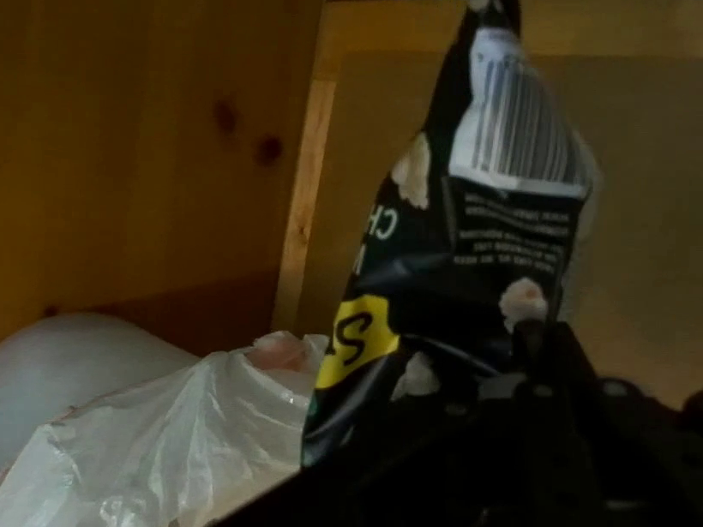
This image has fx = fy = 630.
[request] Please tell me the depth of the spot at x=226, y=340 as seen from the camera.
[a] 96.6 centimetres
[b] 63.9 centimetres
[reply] [b]
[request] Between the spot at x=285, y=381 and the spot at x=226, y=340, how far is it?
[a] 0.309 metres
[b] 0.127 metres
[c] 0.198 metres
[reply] [a]
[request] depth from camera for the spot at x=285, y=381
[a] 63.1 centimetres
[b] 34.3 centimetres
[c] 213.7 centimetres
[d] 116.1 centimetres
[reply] [b]
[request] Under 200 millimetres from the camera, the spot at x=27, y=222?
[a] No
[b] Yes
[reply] [a]
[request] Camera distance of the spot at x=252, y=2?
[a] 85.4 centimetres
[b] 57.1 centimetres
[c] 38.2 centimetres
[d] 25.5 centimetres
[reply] [b]
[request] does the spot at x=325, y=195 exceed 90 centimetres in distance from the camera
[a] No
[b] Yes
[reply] [a]
